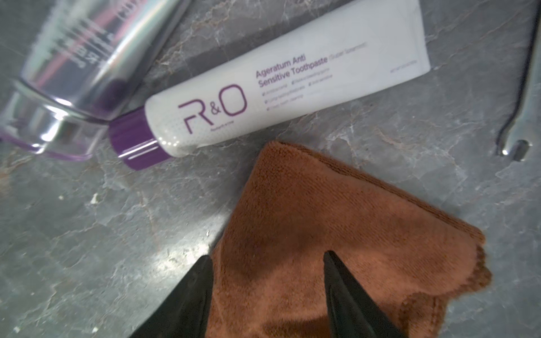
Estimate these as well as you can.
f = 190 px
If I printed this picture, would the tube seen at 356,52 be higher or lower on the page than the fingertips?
Higher

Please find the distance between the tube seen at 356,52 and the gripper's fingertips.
111 millimeters

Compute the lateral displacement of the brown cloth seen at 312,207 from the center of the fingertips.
Right by 28 millimeters

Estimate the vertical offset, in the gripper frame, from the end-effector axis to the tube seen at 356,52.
Up by 93 millimeters

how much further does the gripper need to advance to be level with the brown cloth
31 millimeters

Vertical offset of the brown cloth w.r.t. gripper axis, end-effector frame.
Up by 14 millimeters

